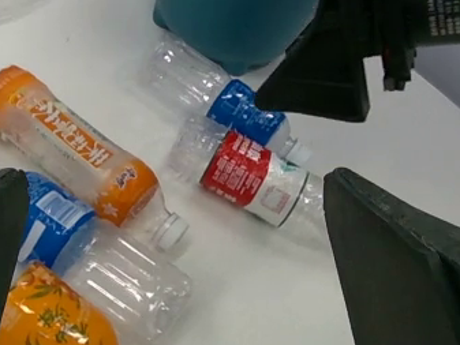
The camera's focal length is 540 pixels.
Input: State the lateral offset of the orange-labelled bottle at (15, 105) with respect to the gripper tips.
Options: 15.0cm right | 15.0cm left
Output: 15.0cm left
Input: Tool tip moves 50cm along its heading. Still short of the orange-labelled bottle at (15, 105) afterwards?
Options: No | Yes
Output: No
